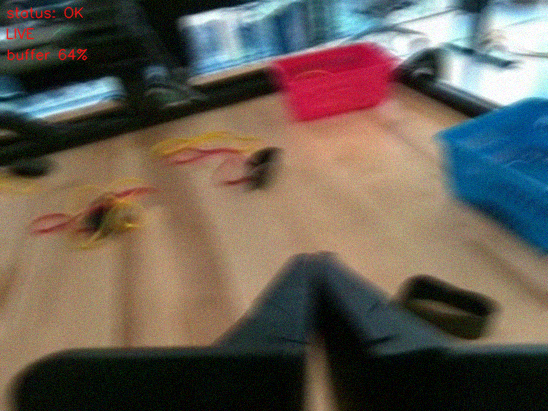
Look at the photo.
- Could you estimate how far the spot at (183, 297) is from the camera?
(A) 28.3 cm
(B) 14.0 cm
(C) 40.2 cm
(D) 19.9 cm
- A
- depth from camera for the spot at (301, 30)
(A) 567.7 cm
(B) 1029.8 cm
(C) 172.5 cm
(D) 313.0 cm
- D
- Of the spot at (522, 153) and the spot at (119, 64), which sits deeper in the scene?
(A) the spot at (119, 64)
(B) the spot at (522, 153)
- A
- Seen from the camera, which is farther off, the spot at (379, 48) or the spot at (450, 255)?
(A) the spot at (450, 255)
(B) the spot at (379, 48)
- B
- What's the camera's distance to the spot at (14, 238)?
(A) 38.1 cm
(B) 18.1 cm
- A
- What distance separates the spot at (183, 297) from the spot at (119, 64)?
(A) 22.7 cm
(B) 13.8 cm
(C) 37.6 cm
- C
